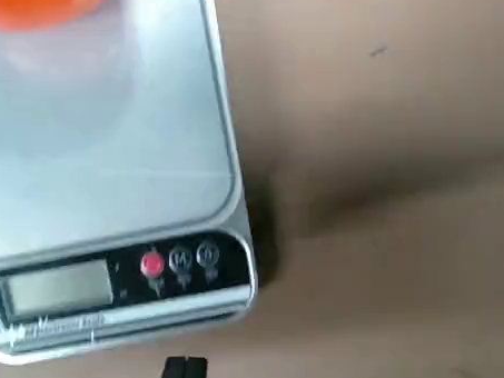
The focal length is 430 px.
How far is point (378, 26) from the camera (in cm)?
24.0
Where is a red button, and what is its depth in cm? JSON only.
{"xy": [151, 264], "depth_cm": 22.5}
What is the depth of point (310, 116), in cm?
24.3
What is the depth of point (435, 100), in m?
0.25
